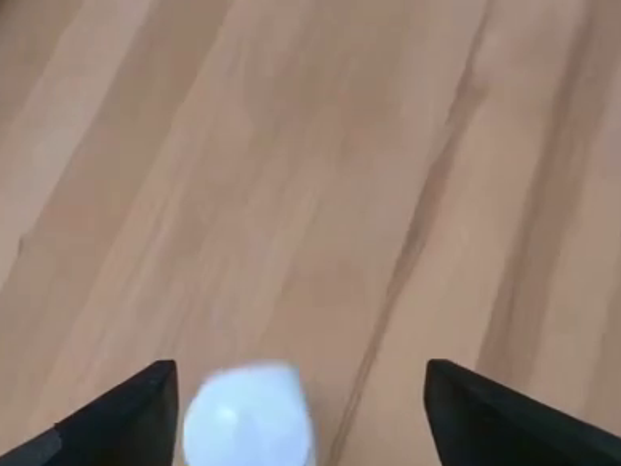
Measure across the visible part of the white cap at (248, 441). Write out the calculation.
True size ≈ 3.8 cm
Edges: (184, 454), (311, 429)
Size in the image = sqrt((311 - 184)^2 + (454 - 429)^2) = 129 px
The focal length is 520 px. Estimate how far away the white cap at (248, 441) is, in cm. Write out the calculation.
Depth = focal length * true size / size in the image = 520 * 3.8 / 129 = 15.3 cm
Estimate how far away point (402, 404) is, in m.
0.229
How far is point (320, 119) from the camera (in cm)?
27.5
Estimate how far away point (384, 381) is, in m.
0.232
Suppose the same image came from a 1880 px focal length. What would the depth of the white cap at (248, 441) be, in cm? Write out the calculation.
Depth = focal length * true size / size in the image = 1880 * 3.8 / 129 = 55.4 cm
